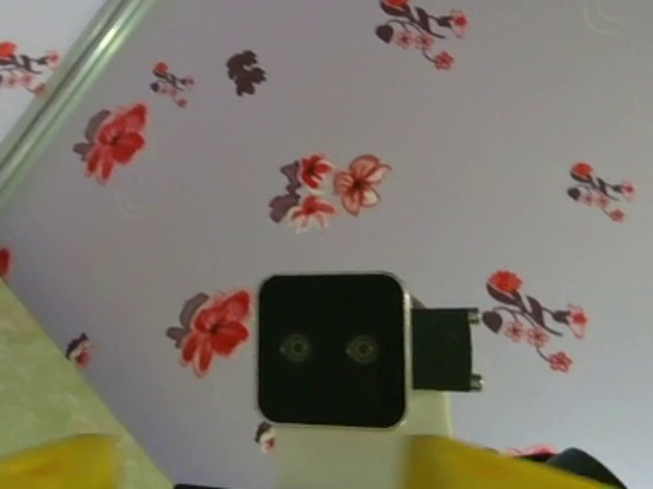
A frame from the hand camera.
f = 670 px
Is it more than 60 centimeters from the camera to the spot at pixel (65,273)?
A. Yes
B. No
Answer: A. Yes
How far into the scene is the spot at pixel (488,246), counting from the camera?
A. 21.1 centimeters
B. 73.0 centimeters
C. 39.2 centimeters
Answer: B. 73.0 centimeters
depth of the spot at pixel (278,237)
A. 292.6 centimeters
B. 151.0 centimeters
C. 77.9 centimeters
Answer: C. 77.9 centimeters
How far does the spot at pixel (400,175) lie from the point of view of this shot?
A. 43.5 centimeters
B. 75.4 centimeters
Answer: B. 75.4 centimeters
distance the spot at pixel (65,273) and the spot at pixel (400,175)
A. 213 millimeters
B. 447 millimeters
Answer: B. 447 millimeters
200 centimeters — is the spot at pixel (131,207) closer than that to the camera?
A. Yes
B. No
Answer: A. Yes
